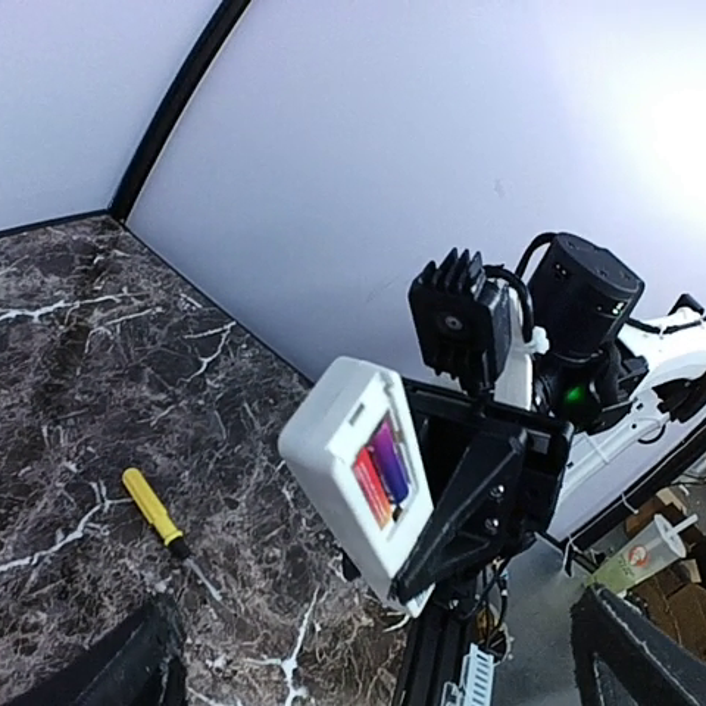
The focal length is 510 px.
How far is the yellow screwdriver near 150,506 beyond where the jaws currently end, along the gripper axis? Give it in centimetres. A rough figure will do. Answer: 26 cm along the approach axis.
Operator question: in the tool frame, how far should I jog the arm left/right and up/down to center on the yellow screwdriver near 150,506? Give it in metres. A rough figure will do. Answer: It's 0.20 m to the left and 0.20 m down.
